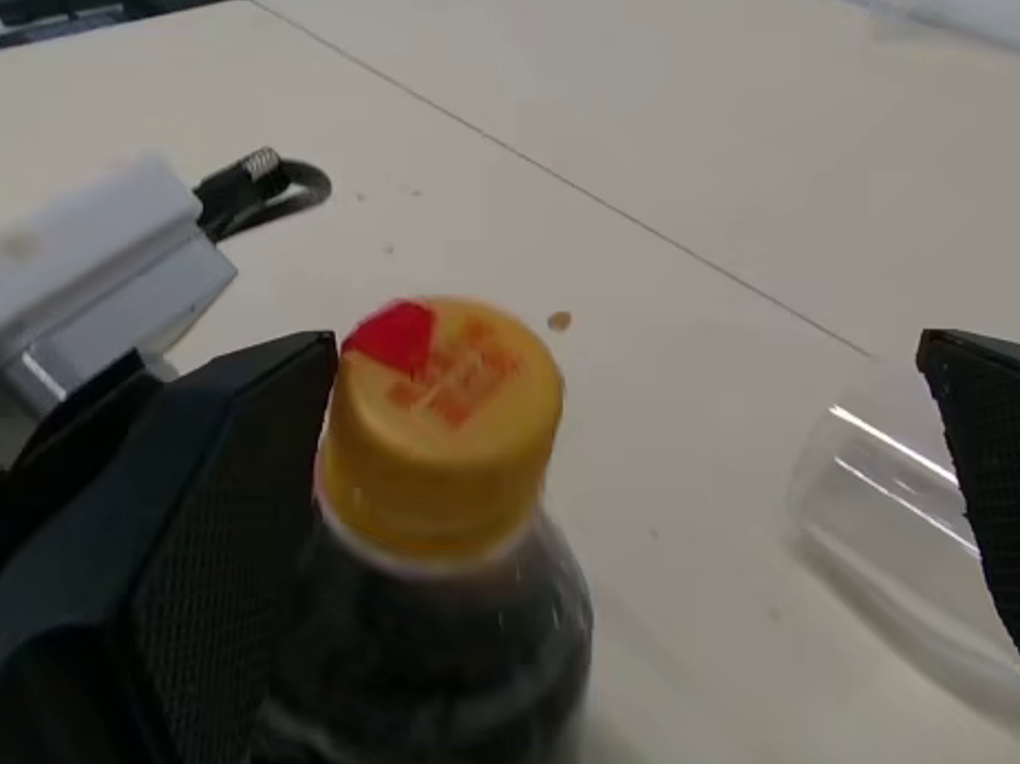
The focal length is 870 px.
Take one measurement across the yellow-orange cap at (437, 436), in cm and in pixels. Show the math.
Physical size ~ 3.3 cm
Endpoints: (407, 554), (473, 302)
Size in the image = sqrt((473 - 407)**2 + (554 - 302)**2) = 260 px
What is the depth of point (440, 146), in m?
0.50
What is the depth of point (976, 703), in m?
0.24
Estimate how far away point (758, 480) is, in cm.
30.4
